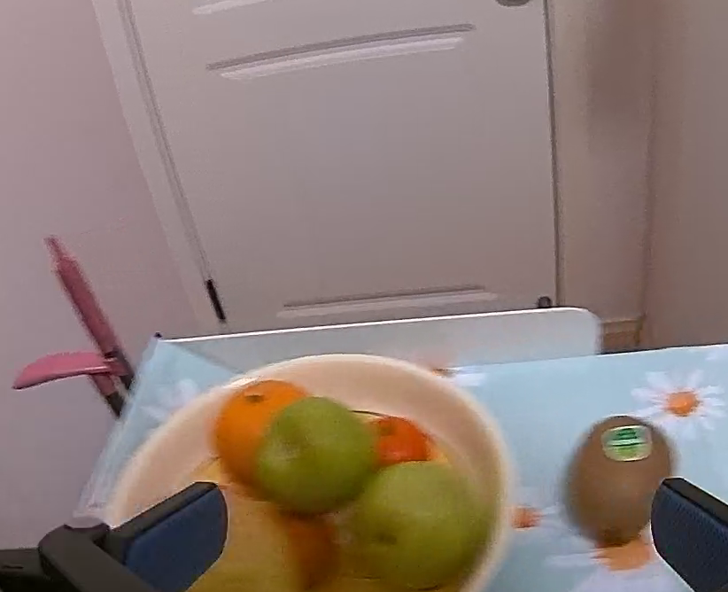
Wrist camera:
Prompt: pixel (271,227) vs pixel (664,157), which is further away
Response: Pixel (271,227) is the more distant one.

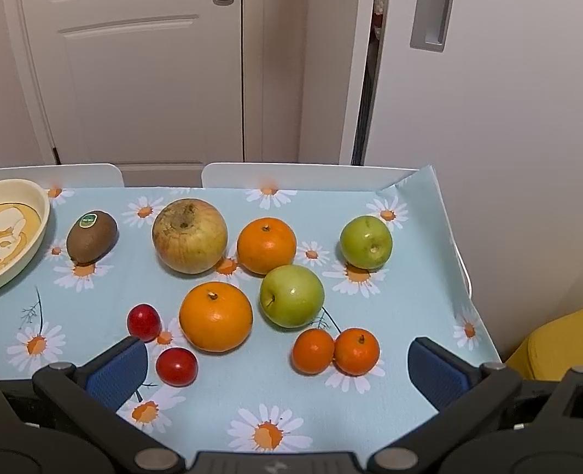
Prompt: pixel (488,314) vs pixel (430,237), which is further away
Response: Pixel (488,314) is the more distant one.

